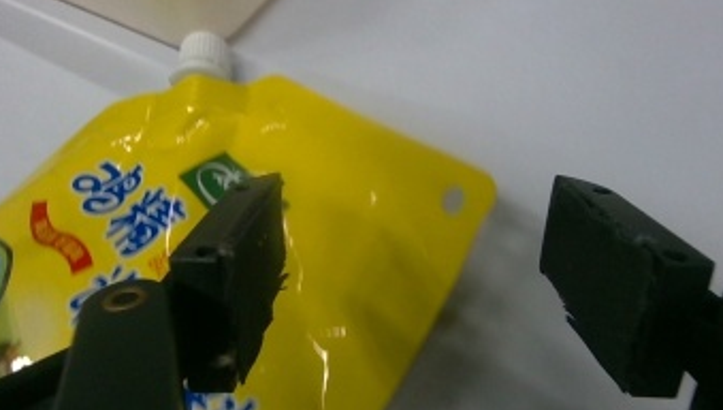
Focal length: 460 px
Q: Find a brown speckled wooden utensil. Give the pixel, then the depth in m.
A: I can't see the brown speckled wooden utensil here.
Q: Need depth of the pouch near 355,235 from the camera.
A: The pouch near 355,235 sits about 0.134m away.
